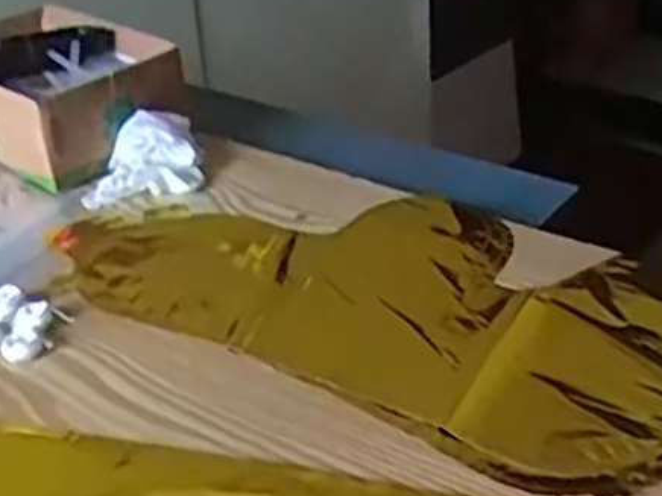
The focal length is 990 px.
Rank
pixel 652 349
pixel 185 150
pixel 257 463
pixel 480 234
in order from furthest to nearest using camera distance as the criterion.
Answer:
pixel 185 150
pixel 480 234
pixel 652 349
pixel 257 463

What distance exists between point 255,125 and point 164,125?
6.04 inches

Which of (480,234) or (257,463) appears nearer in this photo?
(257,463)

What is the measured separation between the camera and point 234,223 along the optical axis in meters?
0.648

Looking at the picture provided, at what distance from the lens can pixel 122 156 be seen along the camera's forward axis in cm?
70.7

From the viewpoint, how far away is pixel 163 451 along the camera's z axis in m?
0.466

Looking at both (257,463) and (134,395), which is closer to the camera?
(257,463)

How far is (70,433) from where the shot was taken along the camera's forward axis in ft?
1.589

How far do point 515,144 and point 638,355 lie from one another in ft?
7.327

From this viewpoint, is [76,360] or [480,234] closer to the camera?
[76,360]

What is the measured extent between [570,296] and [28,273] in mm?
329

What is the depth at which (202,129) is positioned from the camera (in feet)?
2.516

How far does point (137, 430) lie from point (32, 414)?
0.185 feet

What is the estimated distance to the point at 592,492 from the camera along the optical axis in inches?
16.60

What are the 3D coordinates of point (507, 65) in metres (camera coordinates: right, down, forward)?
(0.475, -0.489, 2.641)

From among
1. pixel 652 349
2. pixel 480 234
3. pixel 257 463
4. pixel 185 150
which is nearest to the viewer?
pixel 257 463

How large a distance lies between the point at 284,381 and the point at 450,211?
0.189m

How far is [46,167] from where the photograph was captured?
0.695 meters

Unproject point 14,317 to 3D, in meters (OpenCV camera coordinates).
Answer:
(-0.177, 0.039, 0.560)

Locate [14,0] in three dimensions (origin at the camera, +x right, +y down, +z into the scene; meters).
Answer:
(-0.389, -0.304, 1.215)

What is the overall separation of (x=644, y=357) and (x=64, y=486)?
11.33 inches

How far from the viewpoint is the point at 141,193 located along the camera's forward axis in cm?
68.9

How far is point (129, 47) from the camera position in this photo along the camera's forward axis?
0.791 meters
